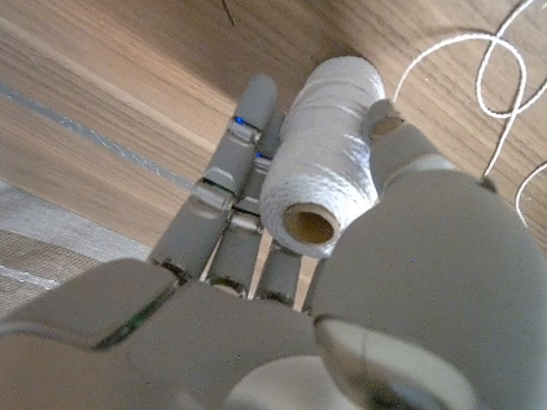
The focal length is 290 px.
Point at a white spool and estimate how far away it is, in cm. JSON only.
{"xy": [323, 153], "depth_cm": 10.5}
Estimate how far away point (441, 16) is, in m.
0.137
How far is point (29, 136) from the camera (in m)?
0.314
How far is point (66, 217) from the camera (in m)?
0.454
